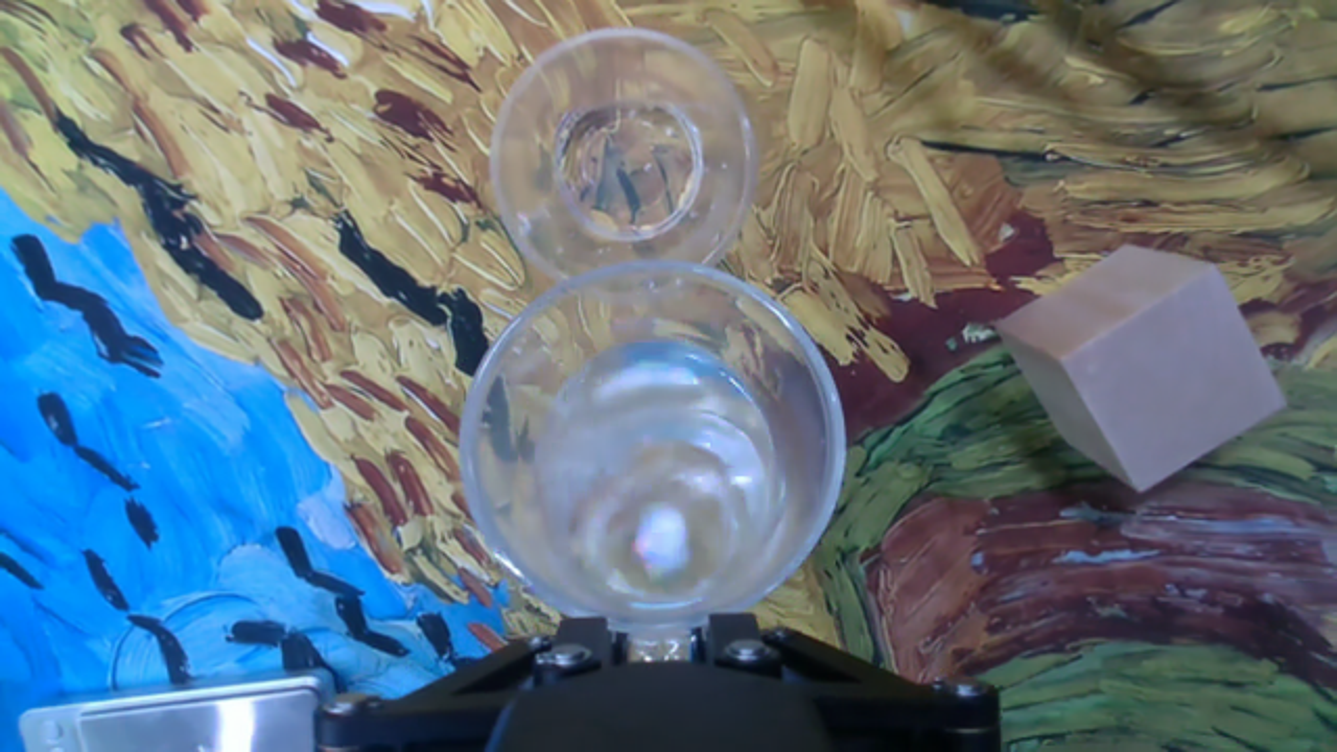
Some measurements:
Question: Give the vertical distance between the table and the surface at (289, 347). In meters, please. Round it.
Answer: 0.00 metres

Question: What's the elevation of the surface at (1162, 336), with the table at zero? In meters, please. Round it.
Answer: 0.06 metres

